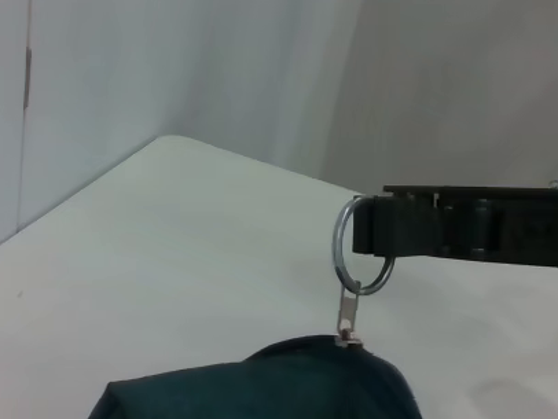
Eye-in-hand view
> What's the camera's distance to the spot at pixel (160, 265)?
approximately 608 mm
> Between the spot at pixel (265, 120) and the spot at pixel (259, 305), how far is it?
approximately 568 mm
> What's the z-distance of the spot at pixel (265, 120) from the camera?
approximately 1127 mm
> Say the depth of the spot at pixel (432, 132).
approximately 1543 mm
